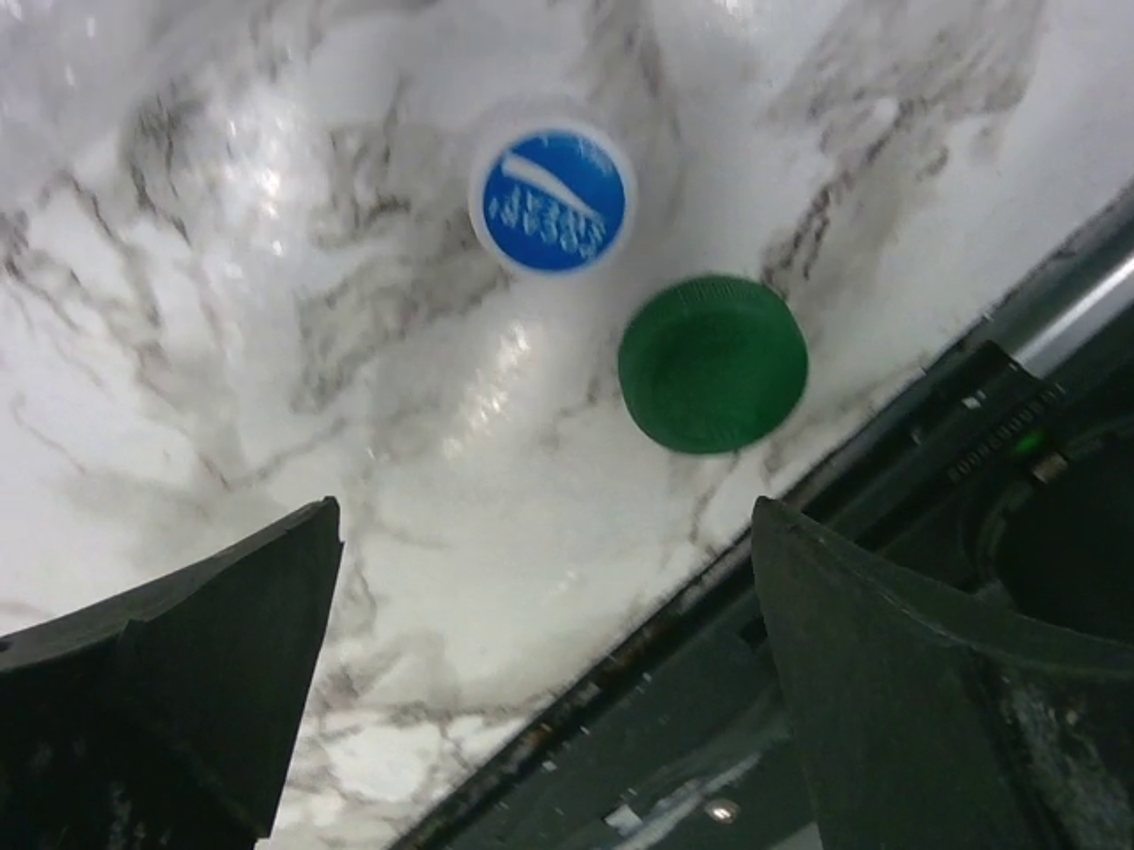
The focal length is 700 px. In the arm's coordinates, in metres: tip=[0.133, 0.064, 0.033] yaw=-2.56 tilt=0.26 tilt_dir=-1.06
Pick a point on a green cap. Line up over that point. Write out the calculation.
Green cap: pixel (714, 353)
Spot straight below the gripper: (546, 449)
Gap right in the image ≈ 0.035 m
Gap up in the image ≈ 0.032 m
Image right, in the arm's axes = (cos(yaw), sin(yaw)) = (cos(-2.56), sin(-2.56)) = (-0.836, -0.549)
Image up, in the arm's axes = (-sin(yaw), cos(yaw)) = (0.549, -0.836)
Move = gap right × image right + gap up × image up = 0.035 × (-0.836, -0.549) + 0.032 × (0.549, -0.836) = (-0.012, -0.046) m
New position = tip + move = (0.133, 0.064) + (-0.012, -0.046) = (0.121, 0.018) m
Length of the move = √((-0.012)² + (-0.046)²) = 0.048 m
Lined up before moving (within 0.02 m)? 0.048 ≥ 0.02, so no
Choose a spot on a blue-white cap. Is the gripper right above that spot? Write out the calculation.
Blue-white cap: pixel (553, 186)
Spot straight below the gripper: (546, 449)
Gap right in the image ≈ 0.004 m
Gap up in the image ≈ 0.068 m
Image right, in the arm's axes = (cos(yaw), sin(yaw)) = (cos(-2.56), sin(-2.56)) = (-0.836, -0.549)
Image up, in the arm's axes = (-sin(yaw), cos(yaw)) = (0.549, -0.836)
Move = gap right × image right + gap up × image up = 0.004 × (-0.836, -0.549) + 0.068 × (0.549, -0.836) = (0.034, -0.059) m
New position = tip + move = (0.133, 0.064) + (0.034, -0.059) = (0.167, 0.005) m
Length of the move = √(0.034² + (-0.059)²) = 0.068 m
Lined up (within 0.02 m)? 0.068 ≥ 0.02, so no
